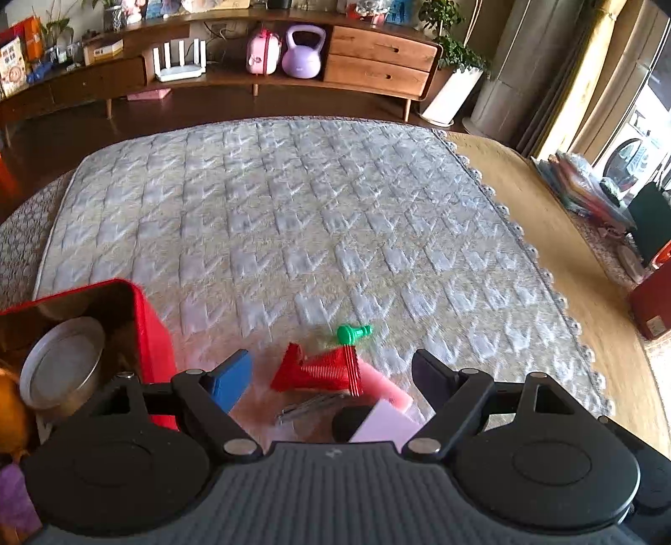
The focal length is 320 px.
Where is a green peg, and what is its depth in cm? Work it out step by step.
Location: (352, 332)
Endpoints: (335, 334), (368, 335)
Apparent size = sqrt((368 - 335)^2 + (335 - 334)^2) = 33 px
Physical size: about 2.4 cm
Depth = focal length * physical size / apparent size = 320 * 2.4 / 33 = 23.3 cm
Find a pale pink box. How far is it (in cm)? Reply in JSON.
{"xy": [384, 426], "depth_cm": 17.1}
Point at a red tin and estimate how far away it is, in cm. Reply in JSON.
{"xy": [153, 352], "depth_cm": 14.5}
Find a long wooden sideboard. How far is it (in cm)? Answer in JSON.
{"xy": [290, 81], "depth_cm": 122.2}
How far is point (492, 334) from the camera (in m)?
0.248
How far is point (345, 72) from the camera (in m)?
1.209
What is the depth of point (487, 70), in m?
1.248
